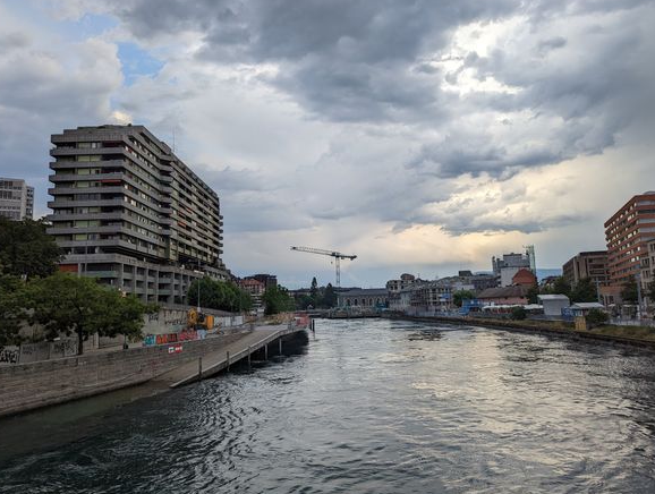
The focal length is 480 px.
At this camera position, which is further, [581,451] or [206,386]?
[206,386]

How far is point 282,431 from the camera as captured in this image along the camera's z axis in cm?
3331

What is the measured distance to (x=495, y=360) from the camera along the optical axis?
2681 inches

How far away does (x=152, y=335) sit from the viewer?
5590 cm

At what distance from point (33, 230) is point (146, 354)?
4002 centimetres

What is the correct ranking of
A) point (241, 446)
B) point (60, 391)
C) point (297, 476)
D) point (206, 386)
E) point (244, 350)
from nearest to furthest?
1. point (297, 476)
2. point (241, 446)
3. point (60, 391)
4. point (206, 386)
5. point (244, 350)

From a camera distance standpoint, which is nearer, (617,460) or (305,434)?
(617,460)

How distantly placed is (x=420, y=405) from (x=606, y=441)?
46.8 feet

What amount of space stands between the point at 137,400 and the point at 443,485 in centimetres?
3049

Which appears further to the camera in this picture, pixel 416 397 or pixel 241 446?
pixel 416 397

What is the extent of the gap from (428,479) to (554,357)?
54.0 metres

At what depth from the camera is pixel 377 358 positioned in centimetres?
7479

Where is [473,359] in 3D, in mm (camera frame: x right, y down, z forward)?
(21292, 16502, 69786)

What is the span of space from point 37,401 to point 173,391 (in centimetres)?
1250

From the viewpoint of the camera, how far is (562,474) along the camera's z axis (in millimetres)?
24244

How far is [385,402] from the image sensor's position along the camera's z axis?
136ft

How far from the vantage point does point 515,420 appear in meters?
34.4

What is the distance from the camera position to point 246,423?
35528mm

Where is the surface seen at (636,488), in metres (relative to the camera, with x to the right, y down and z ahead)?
(14.47, 11.35, 22.38)

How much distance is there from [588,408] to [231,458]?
2791 cm

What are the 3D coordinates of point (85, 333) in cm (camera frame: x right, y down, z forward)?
(-2431, 872, 4796)

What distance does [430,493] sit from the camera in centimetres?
2235

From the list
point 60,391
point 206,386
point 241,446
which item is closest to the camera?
point 241,446
